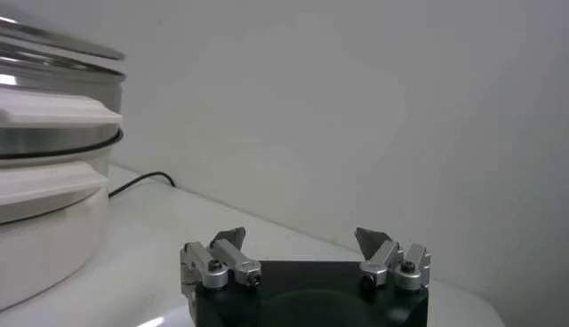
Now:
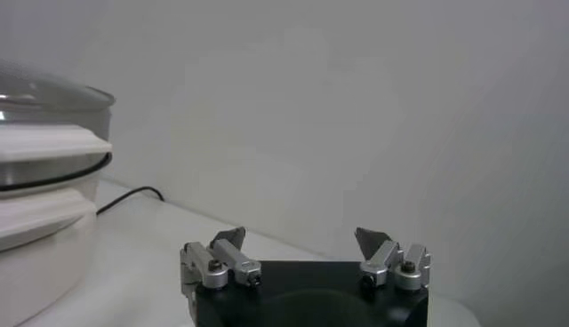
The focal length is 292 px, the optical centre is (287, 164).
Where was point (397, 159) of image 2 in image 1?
[415, 146]
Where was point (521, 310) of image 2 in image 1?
[544, 306]
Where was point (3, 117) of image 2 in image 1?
[14, 82]
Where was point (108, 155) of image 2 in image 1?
[120, 132]
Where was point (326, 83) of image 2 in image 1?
[342, 67]
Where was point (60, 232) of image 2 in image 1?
[71, 207]
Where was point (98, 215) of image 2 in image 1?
[109, 197]
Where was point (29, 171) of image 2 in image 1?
[40, 141]
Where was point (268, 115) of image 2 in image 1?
[282, 100]
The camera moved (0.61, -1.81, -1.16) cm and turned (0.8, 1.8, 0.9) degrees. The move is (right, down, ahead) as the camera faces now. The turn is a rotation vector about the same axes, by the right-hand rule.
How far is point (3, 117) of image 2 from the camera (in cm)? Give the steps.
Same point in image 1: (14, 82)
Lens distortion: small
With the camera's turn undone = (14, 82) rotated by (-0.8, -1.8, -0.9) degrees = (-4, 88)
Shift in y = 88 - 117 = -29 px
Pixels from centre = 88 - 164 = -76 px
Depth = (focal length * move down - pixels from centre * move ahead) / shift = (292 * (-1.81) - (-76) * (-1.16)) / (-29) = (-528.52 - 88.16) / (-29) = -616.68 / (-29) = 21.3 cm
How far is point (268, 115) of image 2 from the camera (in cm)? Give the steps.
Same point in image 1: (282, 100)
Lens distortion: small
With the camera's turn undone = (282, 100) rotated by (-0.8, -1.8, -0.9) degrees = (272, 104)
Shift in y = 104 - 115 = -11 px
Pixels from centre = 104 - 164 = -60 px
Depth = (focal length * move down - pixels from centre * move ahead) / shift = (292 * (-1.81) - (-60) * (-1.16)) / (-11) = (-528.52 - 69.6) / (-11) = -598.12 / (-11) = 54.4 cm
